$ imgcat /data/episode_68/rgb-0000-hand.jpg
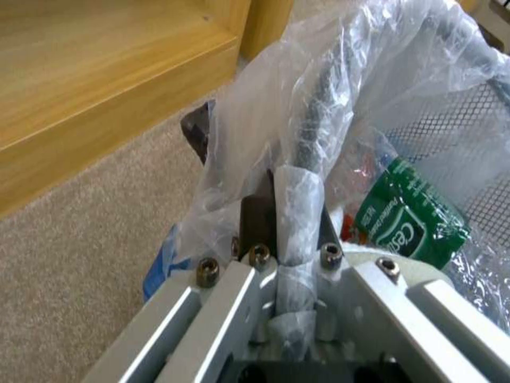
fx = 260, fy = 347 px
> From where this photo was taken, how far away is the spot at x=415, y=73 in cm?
16.3 cm
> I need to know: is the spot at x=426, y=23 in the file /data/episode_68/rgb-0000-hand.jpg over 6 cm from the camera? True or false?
true
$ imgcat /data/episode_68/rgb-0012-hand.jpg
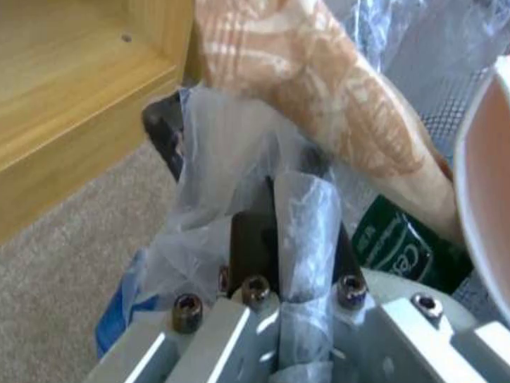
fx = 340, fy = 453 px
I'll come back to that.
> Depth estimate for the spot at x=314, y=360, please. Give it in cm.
9.3 cm
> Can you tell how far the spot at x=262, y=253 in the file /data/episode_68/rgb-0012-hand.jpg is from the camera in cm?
11.1 cm
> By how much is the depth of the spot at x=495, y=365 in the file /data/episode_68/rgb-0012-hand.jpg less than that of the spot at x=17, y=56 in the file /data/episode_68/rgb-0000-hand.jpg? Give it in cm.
28.2 cm
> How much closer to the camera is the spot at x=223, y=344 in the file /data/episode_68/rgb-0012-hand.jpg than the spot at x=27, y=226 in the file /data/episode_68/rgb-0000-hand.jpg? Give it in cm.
27.6 cm
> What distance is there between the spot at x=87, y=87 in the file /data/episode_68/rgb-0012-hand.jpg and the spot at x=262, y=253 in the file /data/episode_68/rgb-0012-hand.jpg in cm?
38.1 cm
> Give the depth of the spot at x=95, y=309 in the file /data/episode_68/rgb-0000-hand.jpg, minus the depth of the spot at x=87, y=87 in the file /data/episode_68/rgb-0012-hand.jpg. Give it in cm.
-7.4 cm
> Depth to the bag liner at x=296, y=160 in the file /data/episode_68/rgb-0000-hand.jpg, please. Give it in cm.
11.0 cm
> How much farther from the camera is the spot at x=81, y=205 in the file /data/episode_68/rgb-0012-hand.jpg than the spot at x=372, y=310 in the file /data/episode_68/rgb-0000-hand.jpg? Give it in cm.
35.9 cm
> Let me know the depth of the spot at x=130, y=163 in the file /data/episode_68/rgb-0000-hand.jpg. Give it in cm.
44.8 cm
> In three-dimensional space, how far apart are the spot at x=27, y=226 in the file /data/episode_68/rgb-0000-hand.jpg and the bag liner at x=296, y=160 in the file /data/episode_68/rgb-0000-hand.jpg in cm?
41.5 cm
